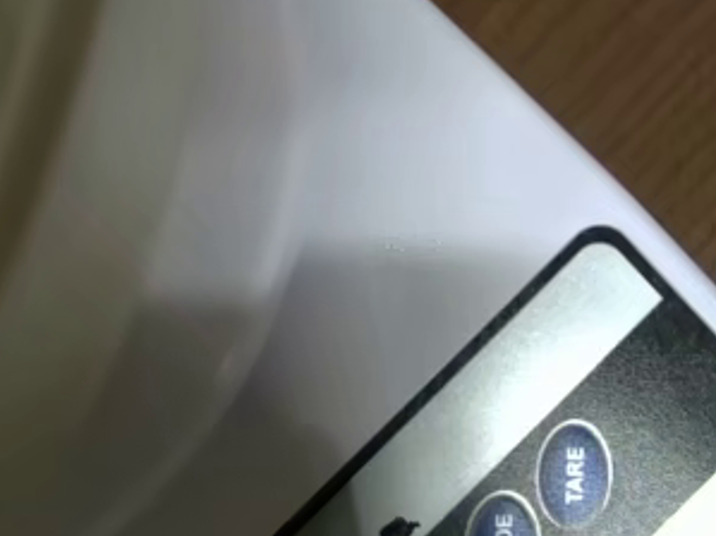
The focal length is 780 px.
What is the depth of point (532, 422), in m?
0.111
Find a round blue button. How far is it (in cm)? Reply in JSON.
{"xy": [571, 458], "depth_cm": 11.1}
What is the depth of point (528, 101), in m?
0.113
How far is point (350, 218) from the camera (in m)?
0.111
